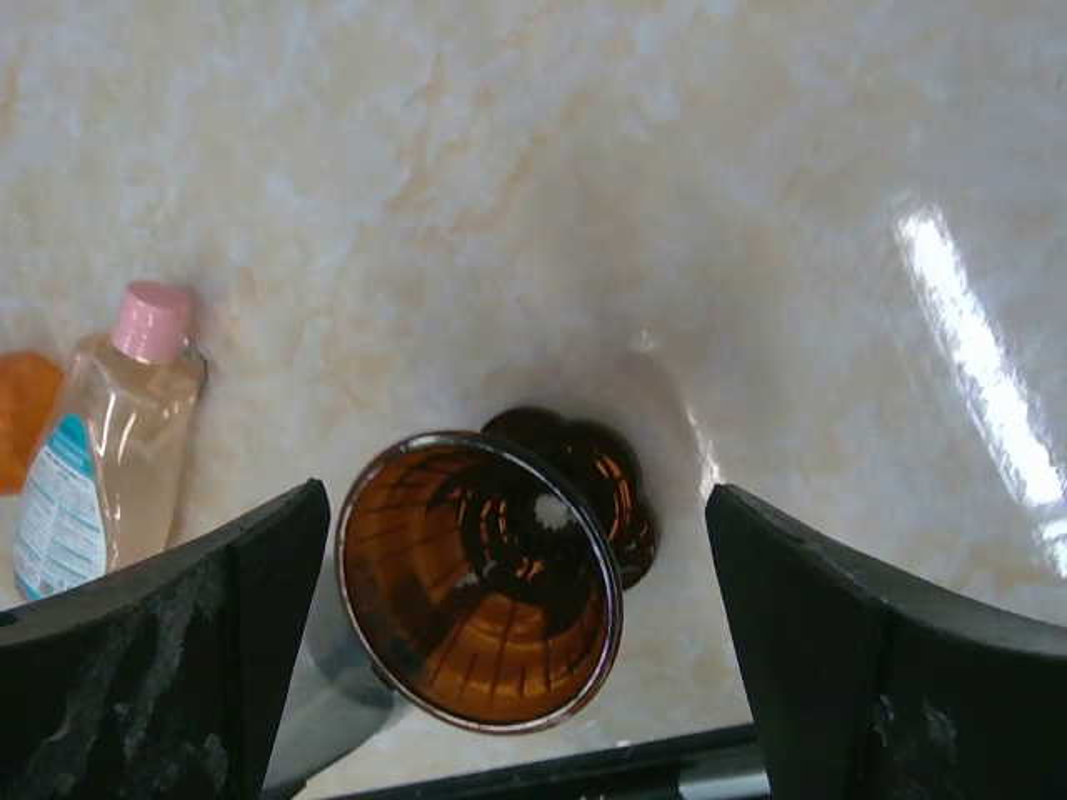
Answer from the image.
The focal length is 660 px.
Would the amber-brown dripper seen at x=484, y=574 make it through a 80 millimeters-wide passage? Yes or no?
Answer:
no
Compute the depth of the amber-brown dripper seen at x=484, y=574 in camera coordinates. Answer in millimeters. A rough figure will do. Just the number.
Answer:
280
